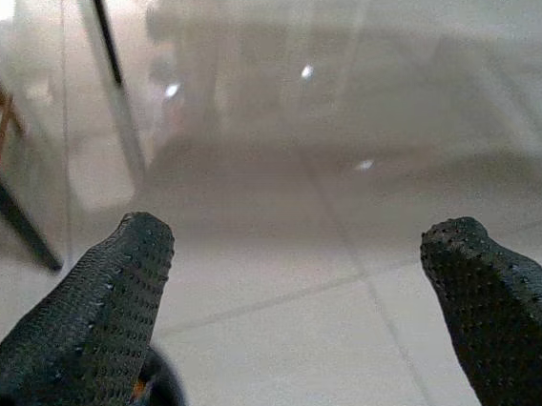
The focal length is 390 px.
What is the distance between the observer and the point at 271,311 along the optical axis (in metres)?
0.68

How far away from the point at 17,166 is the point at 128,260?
0.93 m

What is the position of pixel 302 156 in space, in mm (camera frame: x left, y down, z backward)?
(-72, -107, -896)

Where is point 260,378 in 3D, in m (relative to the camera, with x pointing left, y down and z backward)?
(0.016, 0.281, -0.617)

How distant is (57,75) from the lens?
100.9 cm

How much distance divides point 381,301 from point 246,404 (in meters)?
0.29

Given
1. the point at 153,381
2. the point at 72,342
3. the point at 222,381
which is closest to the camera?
the point at 72,342

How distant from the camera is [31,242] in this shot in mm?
622

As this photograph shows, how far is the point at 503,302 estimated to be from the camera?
69mm

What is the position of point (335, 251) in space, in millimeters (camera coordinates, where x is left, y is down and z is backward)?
(-128, 95, -765)

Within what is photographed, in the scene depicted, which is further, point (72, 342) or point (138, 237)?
point (138, 237)

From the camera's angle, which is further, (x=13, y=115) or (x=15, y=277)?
(x=13, y=115)

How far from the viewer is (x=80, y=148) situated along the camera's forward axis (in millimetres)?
877

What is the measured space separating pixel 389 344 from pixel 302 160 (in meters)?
0.43

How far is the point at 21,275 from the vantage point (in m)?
0.69

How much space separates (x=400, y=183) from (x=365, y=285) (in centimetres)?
27.0

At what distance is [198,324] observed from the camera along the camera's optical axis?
0.66 m

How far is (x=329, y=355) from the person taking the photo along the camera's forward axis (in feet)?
2.11

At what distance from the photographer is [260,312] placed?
2.235 feet

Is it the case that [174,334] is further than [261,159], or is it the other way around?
[261,159]

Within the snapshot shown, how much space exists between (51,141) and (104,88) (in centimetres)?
20.3

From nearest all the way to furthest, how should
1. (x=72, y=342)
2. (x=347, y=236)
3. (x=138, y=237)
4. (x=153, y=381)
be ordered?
(x=72, y=342) → (x=138, y=237) → (x=153, y=381) → (x=347, y=236)

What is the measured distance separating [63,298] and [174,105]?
96.3 cm
